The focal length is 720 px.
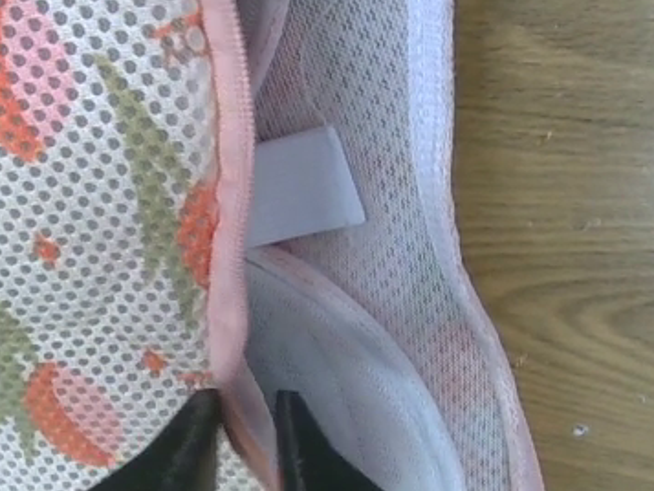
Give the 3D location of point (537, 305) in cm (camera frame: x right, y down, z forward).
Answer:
(4.9, 1.4, 17.1)

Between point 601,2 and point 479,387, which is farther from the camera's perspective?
point 479,387

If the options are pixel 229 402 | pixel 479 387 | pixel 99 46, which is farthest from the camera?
pixel 479 387

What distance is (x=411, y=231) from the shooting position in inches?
6.34

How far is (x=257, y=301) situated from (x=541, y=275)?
67 mm

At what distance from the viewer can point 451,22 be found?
14.1 centimetres

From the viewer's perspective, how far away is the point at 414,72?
14.7 cm

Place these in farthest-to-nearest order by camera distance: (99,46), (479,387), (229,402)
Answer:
(479,387) → (229,402) → (99,46)

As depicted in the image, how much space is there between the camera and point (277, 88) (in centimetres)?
16.0

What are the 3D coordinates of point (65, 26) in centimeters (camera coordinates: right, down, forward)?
(-4.3, -3.6, 11.7)

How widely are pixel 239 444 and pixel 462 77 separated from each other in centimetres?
8.9

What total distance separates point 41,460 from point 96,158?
3.10 inches

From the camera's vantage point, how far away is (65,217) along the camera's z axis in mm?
133

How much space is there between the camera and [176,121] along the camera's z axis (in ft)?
0.401

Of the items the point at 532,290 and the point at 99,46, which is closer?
the point at 99,46

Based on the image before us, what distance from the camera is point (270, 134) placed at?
165mm

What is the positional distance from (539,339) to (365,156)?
0.202 ft

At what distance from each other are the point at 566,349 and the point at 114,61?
120 mm

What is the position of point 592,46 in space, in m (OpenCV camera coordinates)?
(0.051, -0.038, 0.146)

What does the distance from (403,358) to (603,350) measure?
4.7cm

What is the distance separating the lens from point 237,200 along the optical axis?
128 millimetres

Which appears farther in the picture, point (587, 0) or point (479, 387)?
point (479, 387)

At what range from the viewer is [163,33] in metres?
0.116
